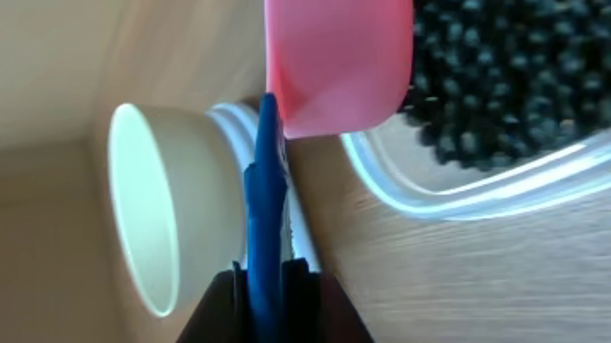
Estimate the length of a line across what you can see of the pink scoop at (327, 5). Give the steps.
Actual span ≈ 3.5 cm
Opposite edges: (265, 5), (412, 5)
Apparent span = 412 − 265 = 147 px
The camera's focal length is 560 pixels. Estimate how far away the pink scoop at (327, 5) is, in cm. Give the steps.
Depth = focal length × actual span / apparent span = 560 × 3.5 / 147 = 13.3 cm
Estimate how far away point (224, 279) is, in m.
0.086
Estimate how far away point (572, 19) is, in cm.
18.7
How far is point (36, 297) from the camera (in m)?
1.048
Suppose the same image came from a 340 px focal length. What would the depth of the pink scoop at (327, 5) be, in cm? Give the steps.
Depth = focal length × actual span / apparent span = 340 × 3.5 / 147 = 8.1 cm
